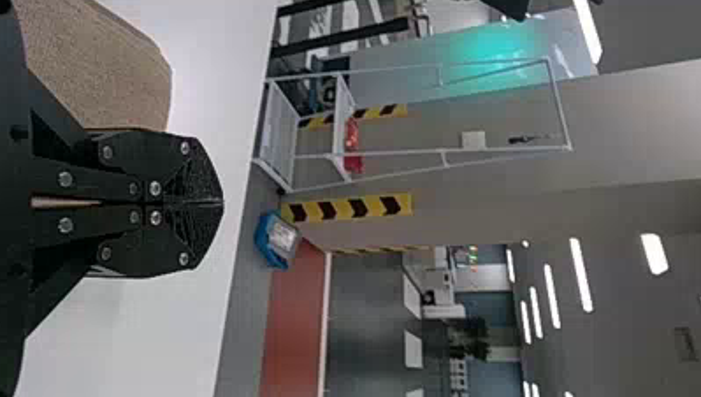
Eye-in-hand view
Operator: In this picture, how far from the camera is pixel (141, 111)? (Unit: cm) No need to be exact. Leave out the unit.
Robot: 29
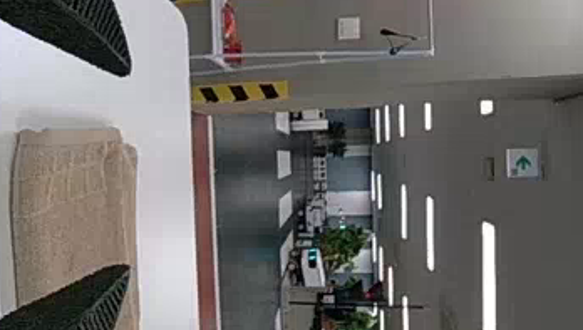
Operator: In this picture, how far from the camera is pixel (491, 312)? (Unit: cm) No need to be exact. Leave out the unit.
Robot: 390
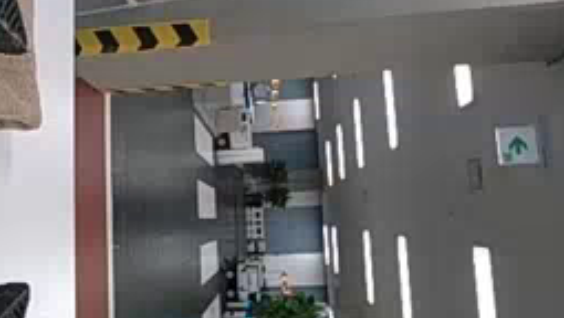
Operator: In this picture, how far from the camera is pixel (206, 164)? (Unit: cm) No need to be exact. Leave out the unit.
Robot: 784
